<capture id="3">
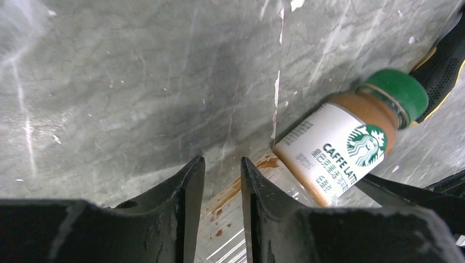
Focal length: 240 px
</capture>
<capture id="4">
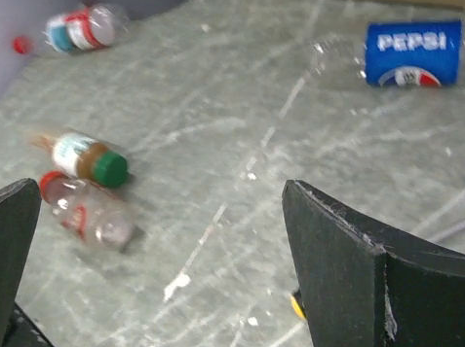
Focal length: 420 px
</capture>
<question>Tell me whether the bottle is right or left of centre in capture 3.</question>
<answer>right</answer>
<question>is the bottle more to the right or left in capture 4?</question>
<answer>left</answer>
